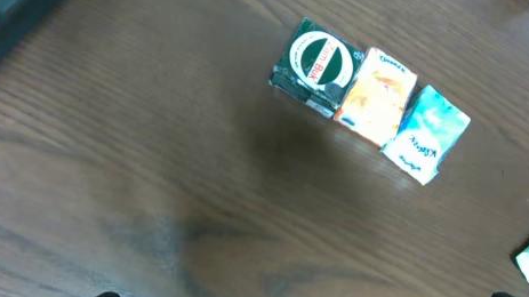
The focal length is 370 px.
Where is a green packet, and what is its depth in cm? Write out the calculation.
Position in the image: (317, 65)
Opposite edges: (286, 49), (349, 86)
Apparent size = √((349 − 286)² + (86 − 49)²) = 73 px
True size ≈ 6.0 cm
Depth = focal length × true size ÷ apparent size = 370 × 6.0 ÷ 73 = 30.4 cm
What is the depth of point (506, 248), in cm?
35.0
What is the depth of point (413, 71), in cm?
36.8
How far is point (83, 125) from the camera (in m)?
0.266
